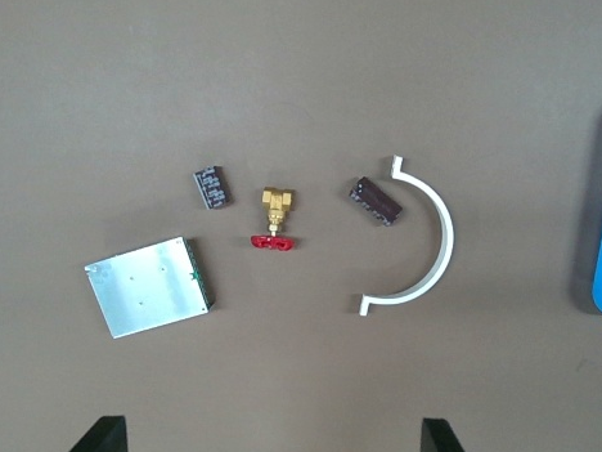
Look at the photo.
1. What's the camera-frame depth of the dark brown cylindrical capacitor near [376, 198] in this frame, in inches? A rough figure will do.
23
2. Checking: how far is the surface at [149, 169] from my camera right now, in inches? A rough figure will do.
25
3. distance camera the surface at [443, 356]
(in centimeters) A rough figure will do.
64
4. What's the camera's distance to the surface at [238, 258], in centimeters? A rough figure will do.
64
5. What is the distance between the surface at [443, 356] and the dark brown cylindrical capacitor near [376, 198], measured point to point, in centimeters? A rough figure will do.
23
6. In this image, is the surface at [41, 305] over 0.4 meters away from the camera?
yes
